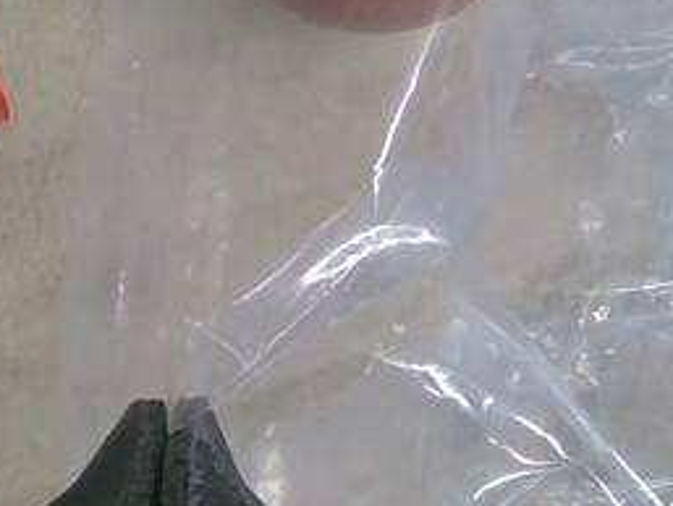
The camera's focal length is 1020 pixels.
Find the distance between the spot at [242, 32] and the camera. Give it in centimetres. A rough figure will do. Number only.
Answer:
20
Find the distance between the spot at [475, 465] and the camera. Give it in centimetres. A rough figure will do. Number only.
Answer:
27
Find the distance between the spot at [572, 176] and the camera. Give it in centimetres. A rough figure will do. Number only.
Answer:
28
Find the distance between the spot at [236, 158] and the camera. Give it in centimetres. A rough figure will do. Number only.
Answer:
21
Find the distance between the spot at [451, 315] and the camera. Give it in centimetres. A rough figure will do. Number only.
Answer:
26
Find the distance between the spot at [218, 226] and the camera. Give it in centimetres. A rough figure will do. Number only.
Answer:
21
